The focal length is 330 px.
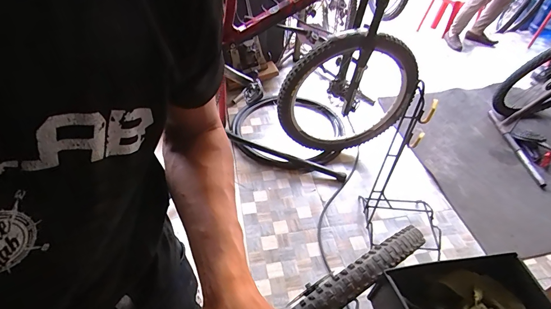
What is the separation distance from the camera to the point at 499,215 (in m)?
1.540

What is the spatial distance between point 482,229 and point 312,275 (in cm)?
84.6

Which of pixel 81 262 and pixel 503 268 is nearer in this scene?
pixel 81 262

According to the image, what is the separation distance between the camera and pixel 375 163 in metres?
1.808

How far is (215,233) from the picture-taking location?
0.335 metres

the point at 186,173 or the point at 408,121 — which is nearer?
the point at 186,173

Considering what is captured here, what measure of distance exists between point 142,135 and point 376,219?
1.473m

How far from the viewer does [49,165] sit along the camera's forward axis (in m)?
0.213

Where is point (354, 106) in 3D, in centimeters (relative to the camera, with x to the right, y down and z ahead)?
(38.2, -23.1, 157.1)

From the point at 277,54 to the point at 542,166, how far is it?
1806 millimetres

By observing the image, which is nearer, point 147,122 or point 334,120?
point 147,122

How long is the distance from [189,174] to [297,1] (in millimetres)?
970

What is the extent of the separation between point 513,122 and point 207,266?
2.338 m

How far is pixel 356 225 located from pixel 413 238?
0.763 meters

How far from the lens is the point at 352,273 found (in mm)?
661

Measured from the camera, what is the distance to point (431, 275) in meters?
0.705

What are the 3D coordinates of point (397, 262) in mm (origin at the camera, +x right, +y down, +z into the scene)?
(262, 231, 699)

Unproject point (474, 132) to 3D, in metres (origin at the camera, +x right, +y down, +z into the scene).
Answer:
(1.268, -0.141, 2.080)

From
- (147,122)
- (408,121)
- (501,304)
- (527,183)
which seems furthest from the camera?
(527,183)

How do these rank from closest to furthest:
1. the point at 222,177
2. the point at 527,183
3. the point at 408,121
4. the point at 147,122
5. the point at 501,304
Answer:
the point at 147,122 → the point at 222,177 → the point at 501,304 → the point at 408,121 → the point at 527,183

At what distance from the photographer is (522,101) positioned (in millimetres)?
2124

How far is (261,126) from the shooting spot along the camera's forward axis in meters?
2.052

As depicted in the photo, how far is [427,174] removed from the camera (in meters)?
1.777
